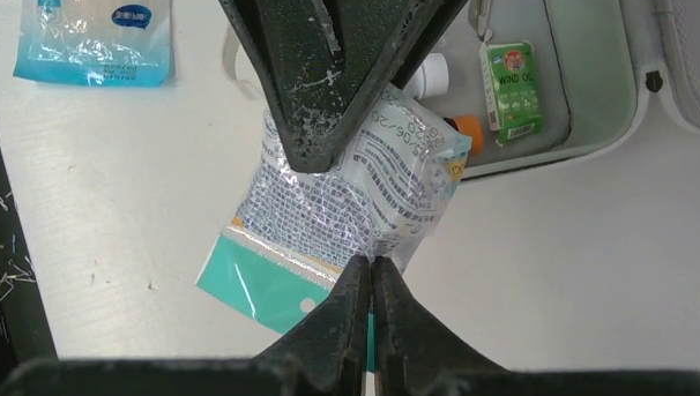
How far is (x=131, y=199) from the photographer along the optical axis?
0.34m

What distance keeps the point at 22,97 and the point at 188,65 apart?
110 millimetres

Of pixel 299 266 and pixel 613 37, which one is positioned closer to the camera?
pixel 299 266

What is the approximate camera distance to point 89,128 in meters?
0.34

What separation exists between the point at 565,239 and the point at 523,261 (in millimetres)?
38

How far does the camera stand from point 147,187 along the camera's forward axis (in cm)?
34.6

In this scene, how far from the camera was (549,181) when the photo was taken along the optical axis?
374 mm

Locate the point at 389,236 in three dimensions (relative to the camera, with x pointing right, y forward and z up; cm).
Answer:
(1.1, 13.5, -1.0)

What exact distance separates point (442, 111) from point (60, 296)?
29.2cm

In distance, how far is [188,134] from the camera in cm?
35.0

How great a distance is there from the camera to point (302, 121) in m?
0.13

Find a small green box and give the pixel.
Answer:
(512,88)

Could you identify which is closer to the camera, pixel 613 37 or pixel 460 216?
pixel 613 37

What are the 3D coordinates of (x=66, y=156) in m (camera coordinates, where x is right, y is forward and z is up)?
(-0.189, 0.342, 0.028)

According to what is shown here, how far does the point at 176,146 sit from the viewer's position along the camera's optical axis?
349 millimetres

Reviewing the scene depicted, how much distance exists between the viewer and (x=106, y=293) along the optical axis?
342mm

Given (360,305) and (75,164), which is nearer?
(360,305)

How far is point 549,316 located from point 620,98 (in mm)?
168
